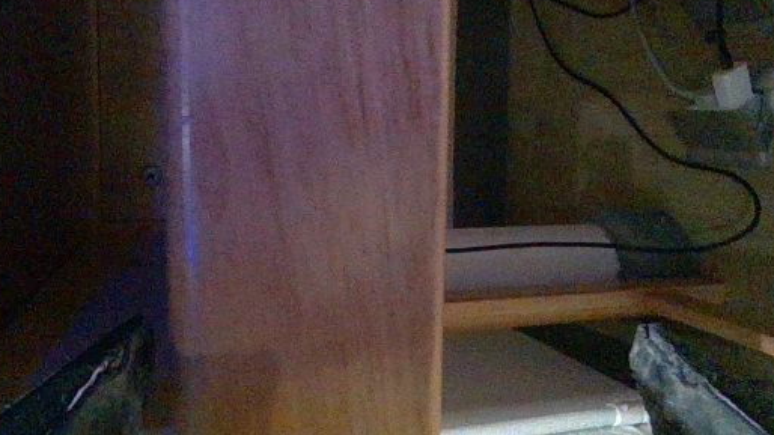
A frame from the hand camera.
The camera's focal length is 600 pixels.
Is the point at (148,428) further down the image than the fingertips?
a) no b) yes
b)
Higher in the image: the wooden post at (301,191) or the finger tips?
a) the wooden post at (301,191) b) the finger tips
a)
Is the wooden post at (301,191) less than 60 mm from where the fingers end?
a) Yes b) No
a)
